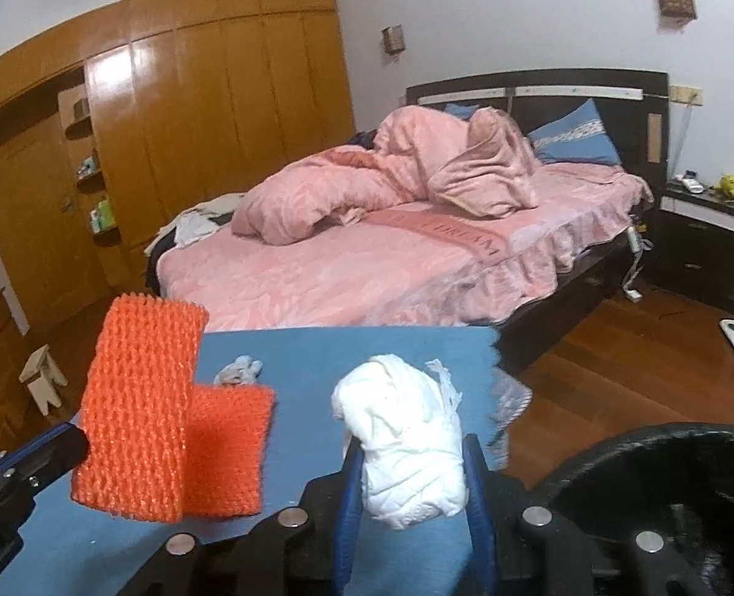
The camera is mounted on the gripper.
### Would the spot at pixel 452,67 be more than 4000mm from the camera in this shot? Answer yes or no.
no

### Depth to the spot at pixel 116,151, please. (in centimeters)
The spot at pixel 116,151 sits about 235.6cm away.

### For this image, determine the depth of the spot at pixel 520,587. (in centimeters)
Maybe 5.1cm.

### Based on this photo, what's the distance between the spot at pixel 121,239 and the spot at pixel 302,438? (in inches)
approx 125.2in

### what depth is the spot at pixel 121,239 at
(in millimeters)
Approximately 2702mm.

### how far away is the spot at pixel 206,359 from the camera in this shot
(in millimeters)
Roughly 508mm.

